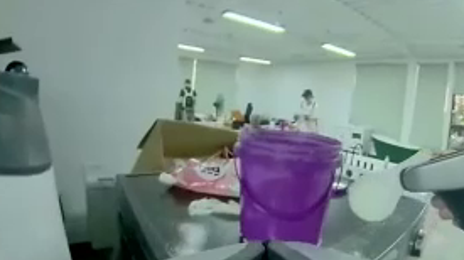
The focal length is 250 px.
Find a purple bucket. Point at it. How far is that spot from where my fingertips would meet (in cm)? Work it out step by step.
Where the fingertips would meet: pixel (274, 231), depth: about 11.0 cm
Purple bucket: pixel (287, 169), depth: about 32.5 cm
Ahead = object depth - fingertip depth = 32.5 - 11.0 = 21.5 cm
Right of the fingertips: about 3.2 cm
Down from the fingertips: about 1.9 cm
Straight-line distance = sqrt(ahead^2 + right^2 + down^2) = sqrt(21.5^2 + 3.2^2 + 1.9^2) = 21.8 cm
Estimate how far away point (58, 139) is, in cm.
113.7
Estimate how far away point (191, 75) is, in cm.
572.2
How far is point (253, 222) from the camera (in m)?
0.358
